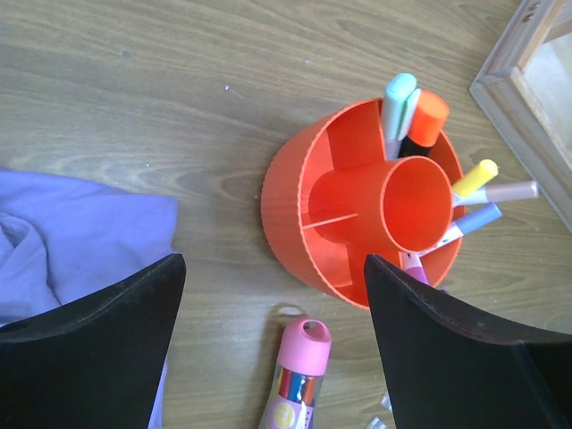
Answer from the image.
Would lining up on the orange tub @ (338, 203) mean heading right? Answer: Yes
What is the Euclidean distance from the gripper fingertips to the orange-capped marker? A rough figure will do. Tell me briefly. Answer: The fingertips are 154 millimeters from the orange-capped marker.
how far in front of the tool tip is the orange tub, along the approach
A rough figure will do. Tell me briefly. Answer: The orange tub is 89 millimeters ahead.
